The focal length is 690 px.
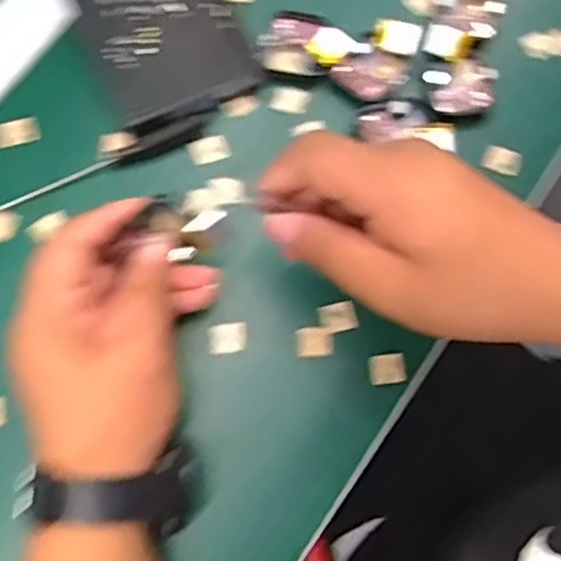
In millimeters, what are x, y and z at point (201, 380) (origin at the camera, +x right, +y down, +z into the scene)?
(-46, 56, 399)

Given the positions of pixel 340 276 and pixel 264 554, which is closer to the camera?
pixel 340 276

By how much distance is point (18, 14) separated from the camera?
1.325 feet

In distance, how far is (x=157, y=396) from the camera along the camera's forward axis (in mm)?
318

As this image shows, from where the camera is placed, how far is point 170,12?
40.3cm

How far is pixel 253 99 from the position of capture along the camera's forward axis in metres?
0.407

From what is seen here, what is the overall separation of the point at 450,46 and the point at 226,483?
0.288m

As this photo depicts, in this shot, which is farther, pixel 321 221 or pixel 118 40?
pixel 118 40

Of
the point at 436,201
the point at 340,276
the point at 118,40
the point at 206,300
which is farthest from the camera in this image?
the point at 118,40

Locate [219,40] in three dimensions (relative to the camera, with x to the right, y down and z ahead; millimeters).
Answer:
(-37, -144, 399)

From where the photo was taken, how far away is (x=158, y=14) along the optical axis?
40.3cm

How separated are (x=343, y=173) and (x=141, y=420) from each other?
142 mm

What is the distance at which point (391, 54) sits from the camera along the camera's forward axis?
40.8 centimetres

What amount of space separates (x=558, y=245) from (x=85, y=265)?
210 mm

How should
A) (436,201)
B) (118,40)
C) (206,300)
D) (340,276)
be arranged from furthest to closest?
(118,40) → (206,300) → (340,276) → (436,201)

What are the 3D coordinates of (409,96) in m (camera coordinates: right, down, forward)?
(0.077, -0.111, 0.405)

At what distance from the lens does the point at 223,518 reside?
15.41 inches

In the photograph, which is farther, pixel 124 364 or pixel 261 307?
pixel 261 307

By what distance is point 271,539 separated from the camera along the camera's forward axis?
391 millimetres

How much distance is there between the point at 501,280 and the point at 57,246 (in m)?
0.194

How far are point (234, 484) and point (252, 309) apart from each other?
0.098m

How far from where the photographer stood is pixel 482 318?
28.6cm

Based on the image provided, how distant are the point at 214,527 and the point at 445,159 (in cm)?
23.6
